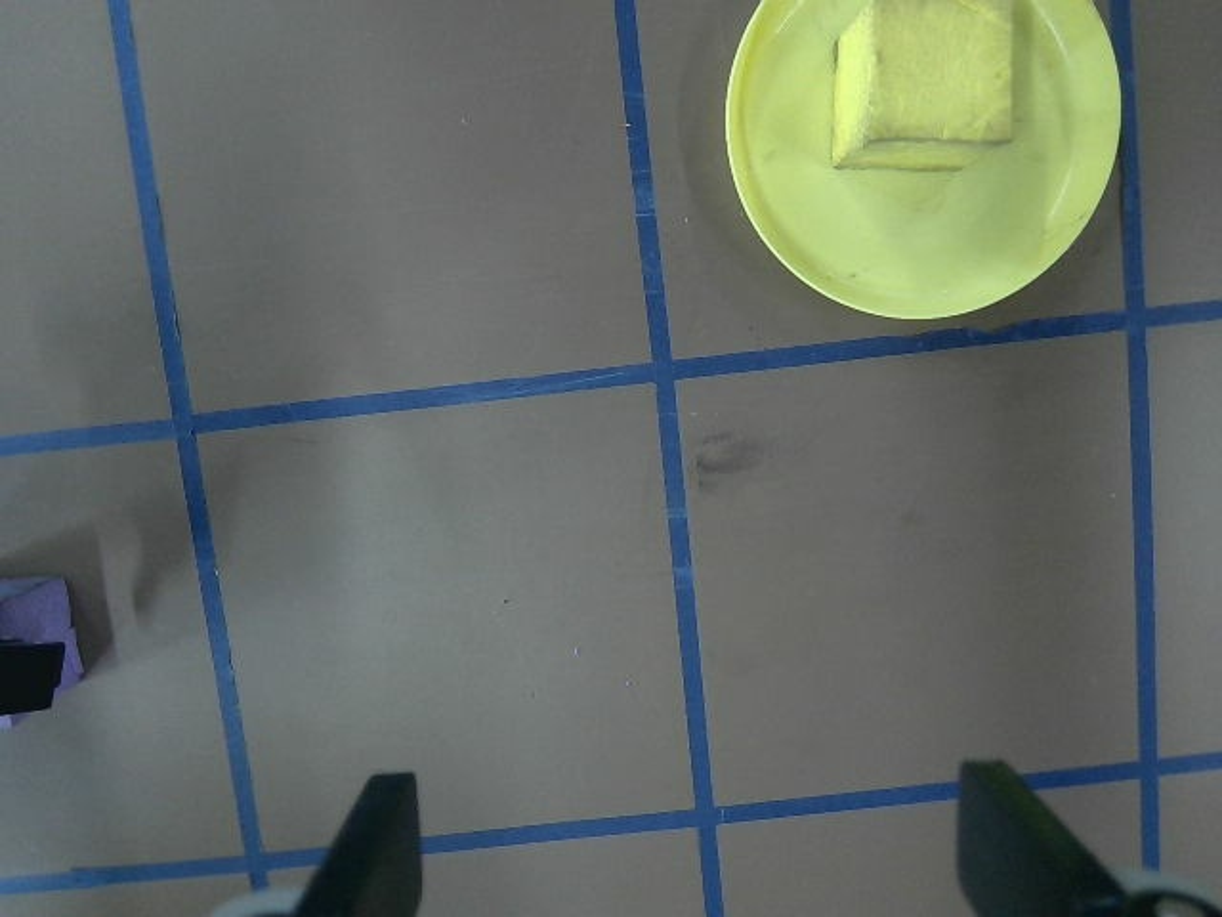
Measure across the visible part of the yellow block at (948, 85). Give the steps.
Actual span ~ 7.7 cm
Opposite edges: (835, 85), (1011, 85)
Apparent span = 1011 - 835 = 176 px
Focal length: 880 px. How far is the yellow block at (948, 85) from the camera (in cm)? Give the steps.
Depth = focal length * actual span / apparent span = 880 * 7.7 / 176 = 38.5 cm
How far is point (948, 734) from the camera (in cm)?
47.0
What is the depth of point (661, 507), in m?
0.453
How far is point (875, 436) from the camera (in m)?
0.449
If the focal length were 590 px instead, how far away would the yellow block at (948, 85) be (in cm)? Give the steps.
Depth = focal length * actual span / apparent span = 590 * 7.7 / 176 = 25.8 cm
